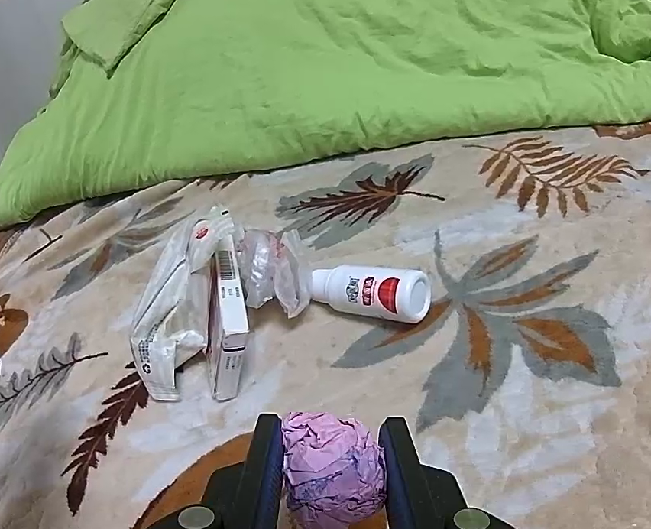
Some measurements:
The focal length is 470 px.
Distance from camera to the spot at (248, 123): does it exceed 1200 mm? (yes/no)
no
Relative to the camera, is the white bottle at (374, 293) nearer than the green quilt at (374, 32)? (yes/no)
yes
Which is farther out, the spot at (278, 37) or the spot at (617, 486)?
the spot at (278, 37)
